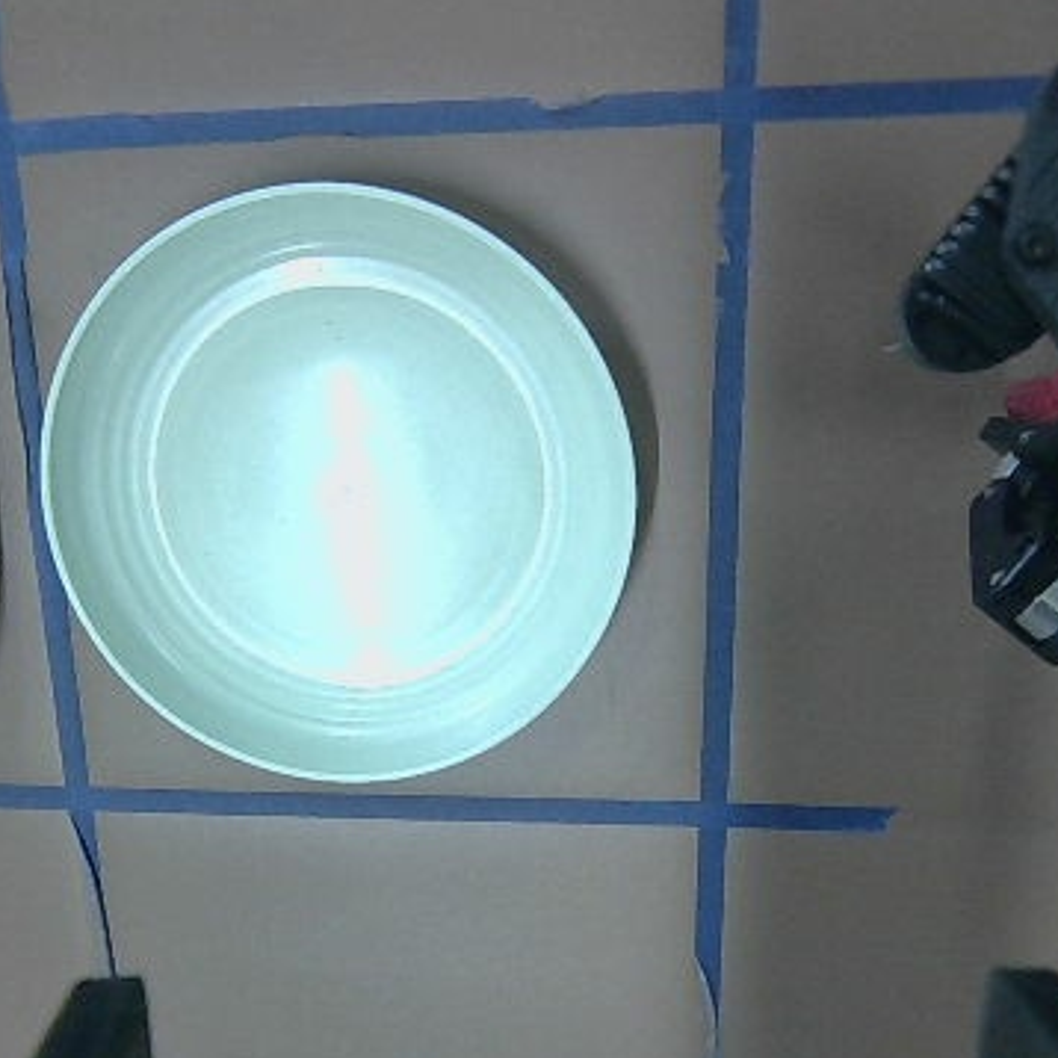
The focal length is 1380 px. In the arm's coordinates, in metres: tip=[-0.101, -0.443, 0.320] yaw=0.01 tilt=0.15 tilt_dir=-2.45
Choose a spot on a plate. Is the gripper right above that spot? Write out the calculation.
Plate: pixel (338, 474)
Spot straight below the gripper: (625, 514)
Error right in the image: about -0.097 m
Error up in the image: about 0.011 m
Image right, in the arm's axes = (cos(yaw), sin(yaw)) = (cos(0.01), sin(0.01)) = (1.000, 0.010)
Image up, in the arm's axes = (-sin(yaw), cos(yaw)) = (-0.010, 1.000)
Move = error right * image right + error up * image up = -0.097 * (1.000, 0.010) + 0.011 * (-0.010, 1.000) = (-0.097, 0.010) m
Goal = tip + move = (-0.101, -0.443) + (-0.097, 0.010) = (-0.198, -0.433) m
Distance to move = sqrt((-0.097)^2 + 0.010^2) = 0.098 m
Lined up (within 0.02 m)? 0.098 >= 0.02, so no
